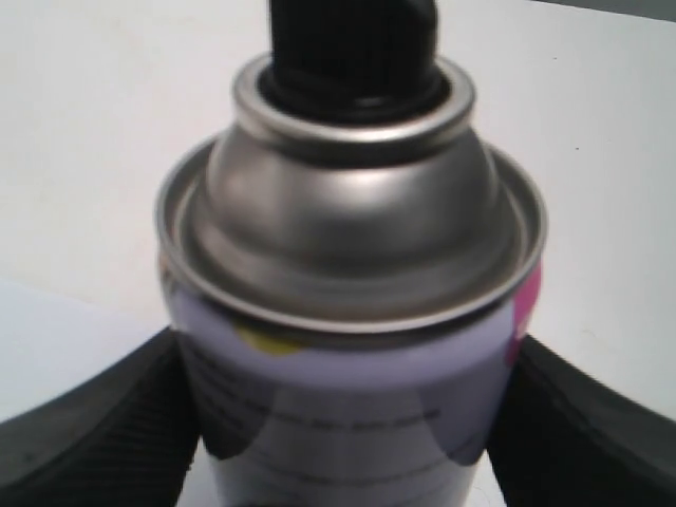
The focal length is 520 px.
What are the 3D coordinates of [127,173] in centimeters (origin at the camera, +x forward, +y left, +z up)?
(31.5, 12.6, 3.5)

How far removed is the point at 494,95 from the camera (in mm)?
323

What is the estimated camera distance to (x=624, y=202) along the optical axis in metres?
0.28

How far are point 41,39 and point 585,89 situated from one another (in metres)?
0.38

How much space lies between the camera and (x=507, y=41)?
1.131ft

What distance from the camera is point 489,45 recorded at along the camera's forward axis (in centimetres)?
34.4

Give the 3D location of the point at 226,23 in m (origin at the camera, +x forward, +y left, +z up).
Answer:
(0.376, 0.080, 0.150)

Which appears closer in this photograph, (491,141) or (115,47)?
(491,141)

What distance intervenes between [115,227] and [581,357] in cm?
25.1

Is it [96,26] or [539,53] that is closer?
[539,53]

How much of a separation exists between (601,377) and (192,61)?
31.0 cm

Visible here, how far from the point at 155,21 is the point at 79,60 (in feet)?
0.20

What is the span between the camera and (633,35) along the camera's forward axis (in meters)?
0.34

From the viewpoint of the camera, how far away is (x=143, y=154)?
1.055ft

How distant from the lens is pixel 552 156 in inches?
11.72

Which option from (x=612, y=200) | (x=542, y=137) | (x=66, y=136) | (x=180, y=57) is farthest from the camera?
(x=180, y=57)

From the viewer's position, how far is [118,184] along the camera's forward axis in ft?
1.02

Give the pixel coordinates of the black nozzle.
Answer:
(355, 48)
